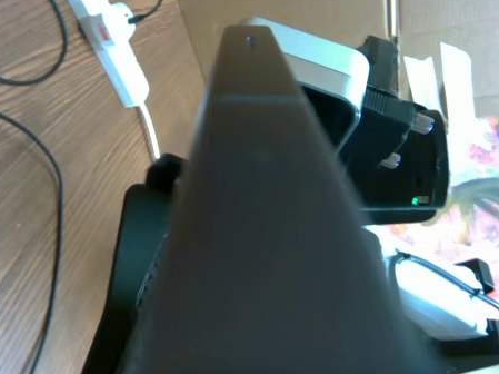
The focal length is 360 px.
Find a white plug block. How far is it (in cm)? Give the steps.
Position in the image: (102, 18)
Opposite edges: (91, 44), (129, 23)
Size in pixels = √((129 - 91)² + (44 - 23)²) = 43 px
Actual size ≈ 6.3 cm
Depth = focal length · actual size / size in pixels = 360 · 6.3 / 43 = 52.7 cm
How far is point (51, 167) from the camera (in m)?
0.44
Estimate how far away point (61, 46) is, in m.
0.47
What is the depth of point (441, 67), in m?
0.76
